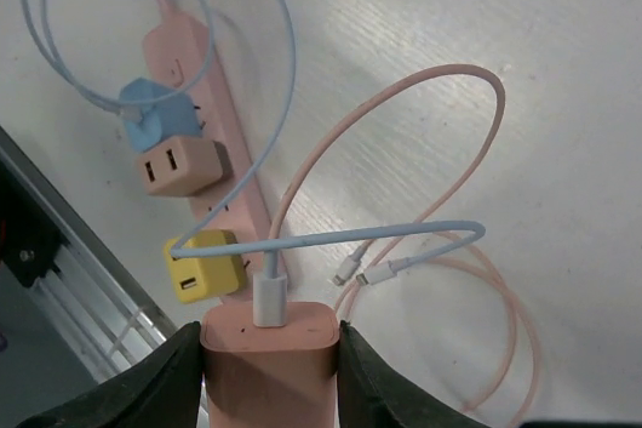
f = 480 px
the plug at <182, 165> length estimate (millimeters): 57
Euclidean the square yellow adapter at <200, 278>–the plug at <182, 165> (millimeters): 66
